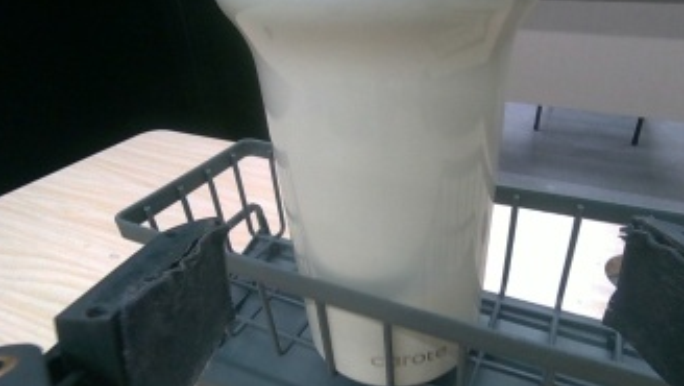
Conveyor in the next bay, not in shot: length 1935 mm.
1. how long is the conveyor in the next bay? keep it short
1935 mm
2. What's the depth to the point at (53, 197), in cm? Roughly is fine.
45 cm
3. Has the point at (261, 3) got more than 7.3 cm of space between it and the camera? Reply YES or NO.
YES
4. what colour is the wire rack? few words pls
Dark grey-green
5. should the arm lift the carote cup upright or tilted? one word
Upright
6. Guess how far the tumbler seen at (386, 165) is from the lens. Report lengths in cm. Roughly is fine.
13 cm
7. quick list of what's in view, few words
Cup, wire rack, gripper jaws, wooden tabletop
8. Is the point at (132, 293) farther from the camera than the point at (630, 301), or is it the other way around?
the point at (630, 301)
